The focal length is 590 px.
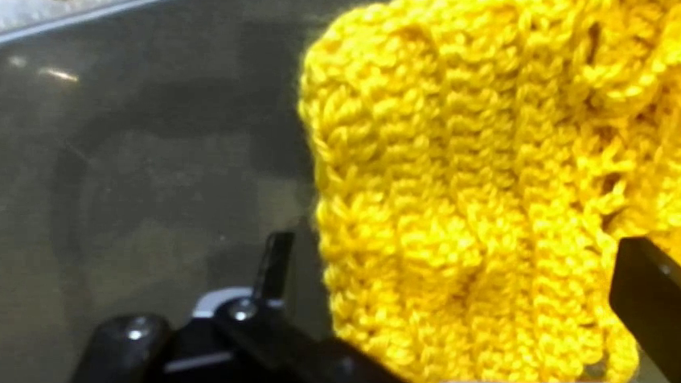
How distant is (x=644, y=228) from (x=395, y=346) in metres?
0.092

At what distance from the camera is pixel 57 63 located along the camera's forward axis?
0.146 meters

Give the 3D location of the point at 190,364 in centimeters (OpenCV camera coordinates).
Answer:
(-2.7, 3.2, 10.8)

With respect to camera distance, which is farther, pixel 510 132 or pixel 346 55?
pixel 510 132

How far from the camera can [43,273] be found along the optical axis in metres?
0.160

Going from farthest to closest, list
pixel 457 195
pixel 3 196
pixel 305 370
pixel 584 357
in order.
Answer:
pixel 584 357
pixel 457 195
pixel 3 196
pixel 305 370

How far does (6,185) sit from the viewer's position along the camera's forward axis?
0.151 m

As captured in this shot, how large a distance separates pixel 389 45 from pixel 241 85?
0.042 meters

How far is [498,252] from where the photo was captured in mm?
181

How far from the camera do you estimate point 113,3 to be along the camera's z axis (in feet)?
0.492

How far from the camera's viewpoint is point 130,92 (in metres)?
0.154

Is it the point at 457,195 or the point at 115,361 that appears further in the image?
the point at 457,195

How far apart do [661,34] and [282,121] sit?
0.379ft

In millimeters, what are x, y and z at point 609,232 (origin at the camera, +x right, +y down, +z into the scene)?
(92, 14, 200)

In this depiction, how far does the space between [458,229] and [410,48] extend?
5.5 cm

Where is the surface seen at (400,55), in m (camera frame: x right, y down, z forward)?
(0.016, -0.035, 0.154)

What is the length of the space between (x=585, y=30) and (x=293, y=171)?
0.095 meters

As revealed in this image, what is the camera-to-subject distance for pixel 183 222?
169 millimetres

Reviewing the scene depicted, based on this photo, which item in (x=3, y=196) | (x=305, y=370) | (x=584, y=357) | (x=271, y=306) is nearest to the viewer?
(x=305, y=370)

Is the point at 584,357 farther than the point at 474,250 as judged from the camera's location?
Yes

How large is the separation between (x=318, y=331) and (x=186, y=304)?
45mm

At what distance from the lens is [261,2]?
15.8cm

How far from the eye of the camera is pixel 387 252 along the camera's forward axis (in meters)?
0.168
